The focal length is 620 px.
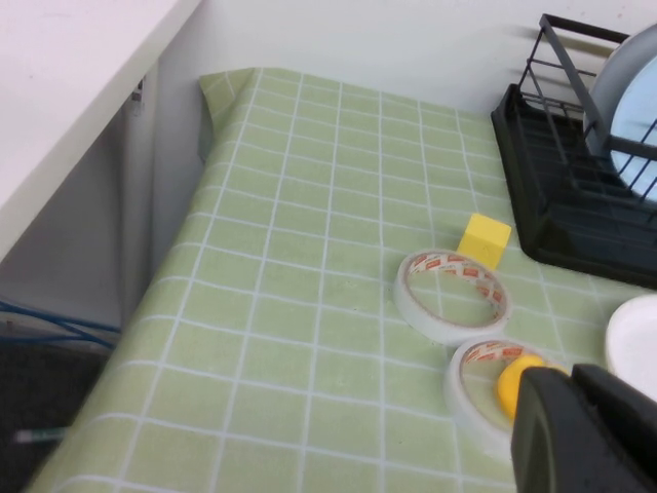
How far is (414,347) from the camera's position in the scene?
1.492 ft

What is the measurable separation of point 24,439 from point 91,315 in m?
0.251

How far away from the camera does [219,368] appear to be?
40.5 cm

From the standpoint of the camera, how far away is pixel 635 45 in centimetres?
62.1

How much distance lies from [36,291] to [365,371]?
0.831 meters

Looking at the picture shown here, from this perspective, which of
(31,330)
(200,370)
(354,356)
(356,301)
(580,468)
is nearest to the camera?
(580,468)

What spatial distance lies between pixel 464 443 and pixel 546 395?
0.324 m

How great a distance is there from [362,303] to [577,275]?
217 millimetres

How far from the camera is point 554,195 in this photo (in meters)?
0.557

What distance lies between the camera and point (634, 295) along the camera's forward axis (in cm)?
56.1

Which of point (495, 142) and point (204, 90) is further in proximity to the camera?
point (204, 90)

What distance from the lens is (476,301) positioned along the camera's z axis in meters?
0.509

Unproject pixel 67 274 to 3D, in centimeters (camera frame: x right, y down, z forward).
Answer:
(-42.9, 3.3, 103.6)

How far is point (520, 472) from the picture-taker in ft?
0.358

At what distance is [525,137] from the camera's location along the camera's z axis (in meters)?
0.692

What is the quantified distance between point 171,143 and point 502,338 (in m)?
0.585

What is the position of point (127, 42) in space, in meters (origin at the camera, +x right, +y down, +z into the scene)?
(-0.197, -0.212, 0.622)

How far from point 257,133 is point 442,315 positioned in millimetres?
285

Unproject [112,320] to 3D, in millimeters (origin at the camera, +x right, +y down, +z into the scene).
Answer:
(-376, 116, 1098)

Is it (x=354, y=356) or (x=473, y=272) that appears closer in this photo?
(x=354, y=356)

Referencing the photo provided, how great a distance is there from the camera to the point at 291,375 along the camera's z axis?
16.24 inches

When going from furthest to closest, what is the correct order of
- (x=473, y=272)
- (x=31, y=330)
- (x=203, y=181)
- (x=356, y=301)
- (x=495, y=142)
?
(x=31, y=330), (x=495, y=142), (x=203, y=181), (x=473, y=272), (x=356, y=301)

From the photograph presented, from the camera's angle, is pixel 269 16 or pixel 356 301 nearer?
pixel 356 301
